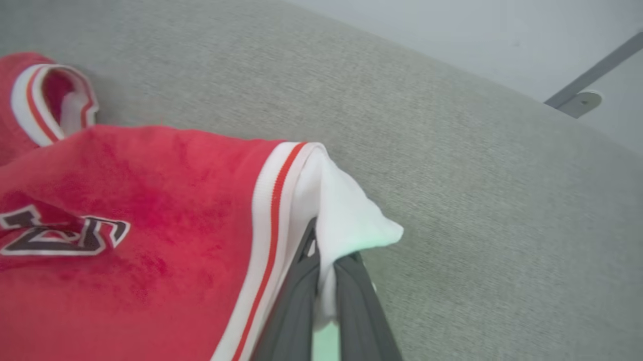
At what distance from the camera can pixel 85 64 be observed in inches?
7.83

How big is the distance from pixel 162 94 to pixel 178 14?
9.7 centimetres

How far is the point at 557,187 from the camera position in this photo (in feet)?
0.699

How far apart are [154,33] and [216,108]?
10.4 cm

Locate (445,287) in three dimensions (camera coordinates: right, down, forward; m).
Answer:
(0.086, 0.074, 0.170)

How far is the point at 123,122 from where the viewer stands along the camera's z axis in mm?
183

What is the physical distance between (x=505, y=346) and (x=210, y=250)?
0.204 metres

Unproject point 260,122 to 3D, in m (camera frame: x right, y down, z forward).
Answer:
(-0.047, -0.045, 0.195)

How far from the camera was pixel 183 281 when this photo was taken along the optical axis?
14.5 centimetres

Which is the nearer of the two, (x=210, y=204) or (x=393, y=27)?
(x=210, y=204)

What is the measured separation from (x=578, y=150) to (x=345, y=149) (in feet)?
0.777

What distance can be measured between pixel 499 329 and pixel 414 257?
7.5 centimetres

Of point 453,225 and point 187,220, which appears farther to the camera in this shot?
point 453,225

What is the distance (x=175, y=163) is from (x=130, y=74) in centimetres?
11.4

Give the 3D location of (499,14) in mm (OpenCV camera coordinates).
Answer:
(229, -212, 308)

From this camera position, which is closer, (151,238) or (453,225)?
(151,238)

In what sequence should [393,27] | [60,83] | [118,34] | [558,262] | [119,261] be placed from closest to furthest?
[119,261]
[60,83]
[558,262]
[118,34]
[393,27]

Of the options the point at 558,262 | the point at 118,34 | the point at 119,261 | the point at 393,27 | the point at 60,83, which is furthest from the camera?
the point at 393,27

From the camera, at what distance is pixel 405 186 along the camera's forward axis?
0.191m

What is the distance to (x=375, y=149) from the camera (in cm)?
20.0

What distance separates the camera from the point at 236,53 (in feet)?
0.715

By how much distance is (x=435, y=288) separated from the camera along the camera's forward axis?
0.169 metres

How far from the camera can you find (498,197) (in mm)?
200
